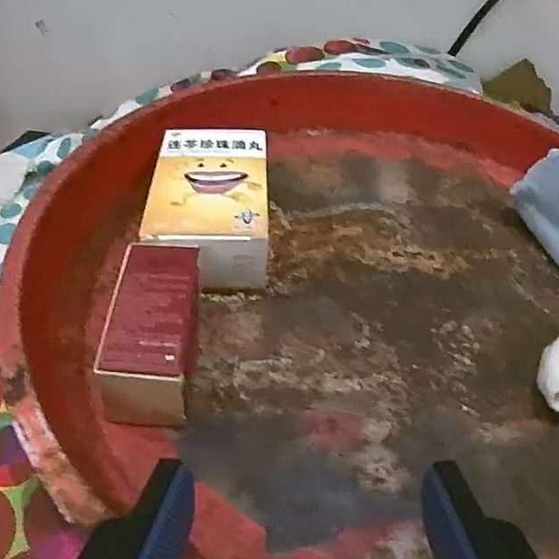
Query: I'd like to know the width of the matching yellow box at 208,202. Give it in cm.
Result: about 5.0 cm
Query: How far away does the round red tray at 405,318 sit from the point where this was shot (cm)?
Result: about 22.4 cm
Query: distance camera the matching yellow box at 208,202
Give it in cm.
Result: about 21.6 cm
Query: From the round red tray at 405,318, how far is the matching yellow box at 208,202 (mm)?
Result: about 94 mm
